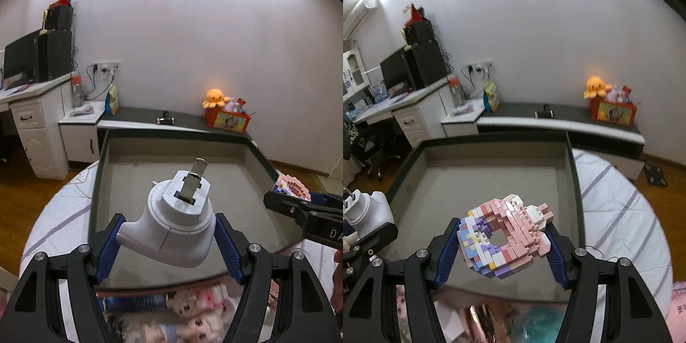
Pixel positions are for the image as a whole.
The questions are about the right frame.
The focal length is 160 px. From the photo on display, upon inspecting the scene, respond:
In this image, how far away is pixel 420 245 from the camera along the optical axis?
0.618 ft

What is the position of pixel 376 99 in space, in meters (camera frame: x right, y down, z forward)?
(-1.805, -1.025, 1.428)

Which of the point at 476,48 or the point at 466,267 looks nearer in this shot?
the point at 466,267

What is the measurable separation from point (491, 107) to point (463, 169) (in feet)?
3.267

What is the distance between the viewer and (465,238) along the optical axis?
0.088 metres

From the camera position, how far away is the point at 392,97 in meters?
1.192

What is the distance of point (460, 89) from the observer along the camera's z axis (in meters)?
1.200

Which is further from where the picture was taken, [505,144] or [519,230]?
[505,144]

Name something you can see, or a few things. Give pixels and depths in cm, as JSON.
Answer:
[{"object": "adapter", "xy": [366, 211], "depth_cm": 9.4}, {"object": "box", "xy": [492, 174], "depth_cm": 27.7}, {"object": "striped sheet", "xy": [616, 200], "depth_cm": 21.3}]

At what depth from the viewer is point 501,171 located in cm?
27.8

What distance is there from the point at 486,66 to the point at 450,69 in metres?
0.334

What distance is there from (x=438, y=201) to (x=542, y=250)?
0.214m

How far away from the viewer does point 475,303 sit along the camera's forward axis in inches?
4.42

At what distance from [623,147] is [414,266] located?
1146 mm

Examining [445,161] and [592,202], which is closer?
[592,202]

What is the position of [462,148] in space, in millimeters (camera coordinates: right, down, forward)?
(-95, -43, 284)

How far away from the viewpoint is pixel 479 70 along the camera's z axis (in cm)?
111.1

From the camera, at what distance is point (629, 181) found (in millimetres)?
1037
